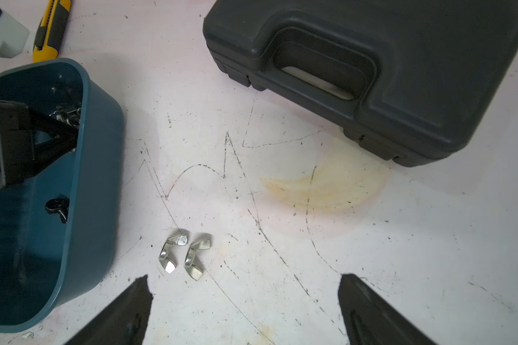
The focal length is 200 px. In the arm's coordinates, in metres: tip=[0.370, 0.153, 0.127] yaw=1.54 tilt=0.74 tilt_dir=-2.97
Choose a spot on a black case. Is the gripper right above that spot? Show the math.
Black case: at (418, 53)
Where the gripper would land: (264, 256)
Error right in the image ≈ 0.119 m
Error up in the image ≈ 0.139 m
Image right, in the arm's axes = (cos(yaw), sin(yaw)) = (cos(1.54), sin(1.54)) = (0.031, 1.000)
Image up, in the arm's axes = (-sin(yaw), cos(yaw)) = (-1.000, 0.031)
Move = error right × image right + error up × image up = 0.119 × (0.031, 1.000) + 0.139 × (-1.000, 0.031) = (-0.135, 0.123) m
Goal = tip + move = (0.370, 0.153) + (-0.135, 0.123) = (0.235, 0.276) m
Length of the move = √((-0.135)² + 0.123²) = 0.183 m
Lined up (within 0.02 m)? 0.183 ≥ 0.02, so no
